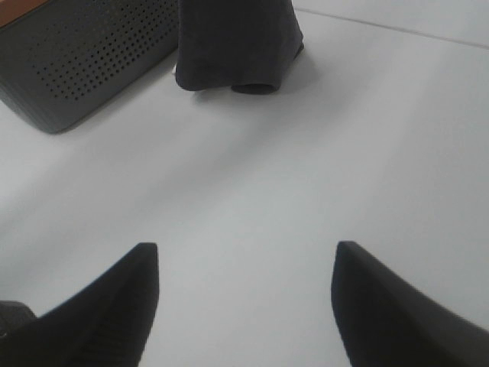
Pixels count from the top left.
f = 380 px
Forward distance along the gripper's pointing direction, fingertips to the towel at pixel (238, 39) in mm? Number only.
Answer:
317
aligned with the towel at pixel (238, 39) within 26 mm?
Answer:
No
